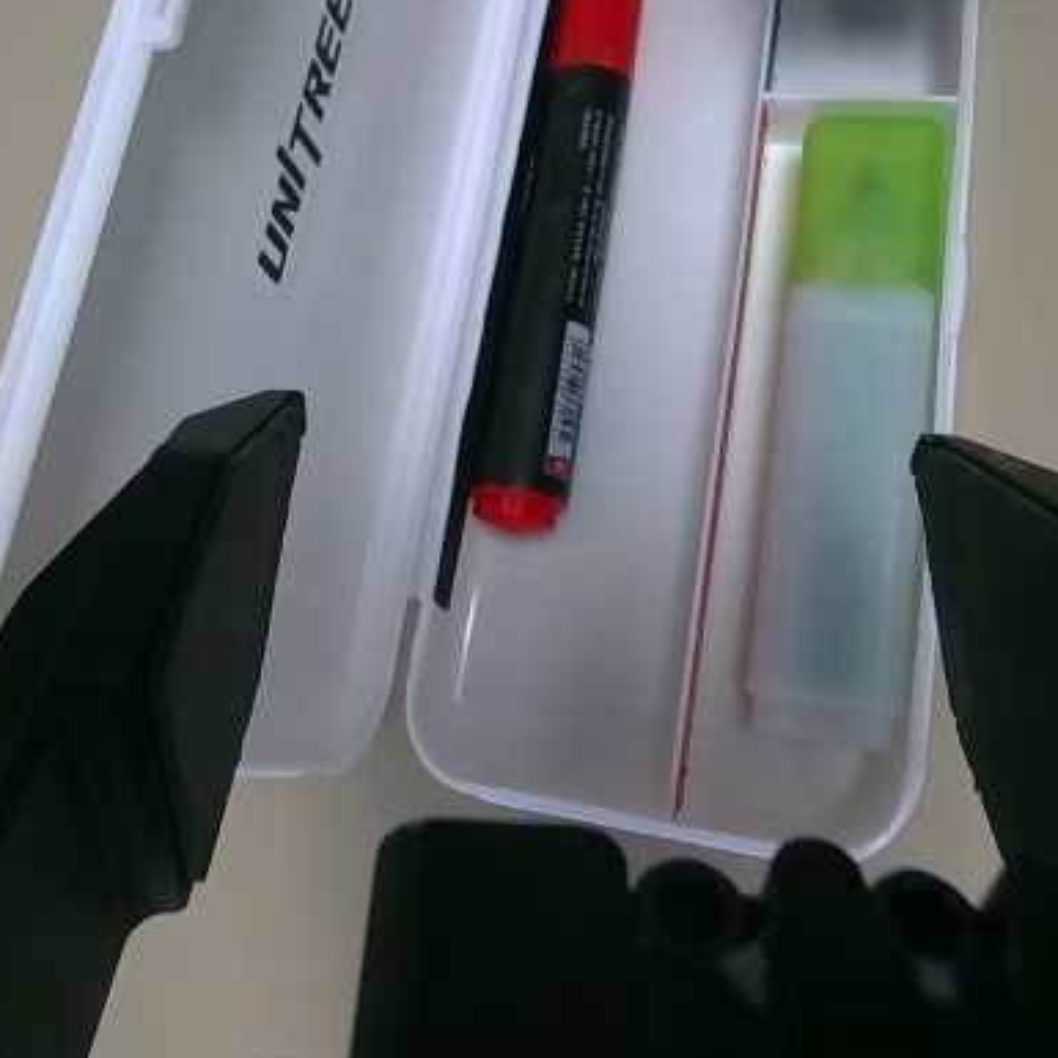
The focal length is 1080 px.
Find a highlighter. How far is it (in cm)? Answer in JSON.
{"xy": [850, 410], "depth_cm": 19.3}
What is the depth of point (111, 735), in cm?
7.8
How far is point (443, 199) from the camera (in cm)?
21.0
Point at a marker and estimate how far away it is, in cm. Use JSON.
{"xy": [567, 243], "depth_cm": 20.8}
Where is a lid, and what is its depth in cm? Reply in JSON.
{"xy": [254, 218], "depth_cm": 16.6}
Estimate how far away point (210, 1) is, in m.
0.156
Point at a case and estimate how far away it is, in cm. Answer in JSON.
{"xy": [485, 715], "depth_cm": 19.5}
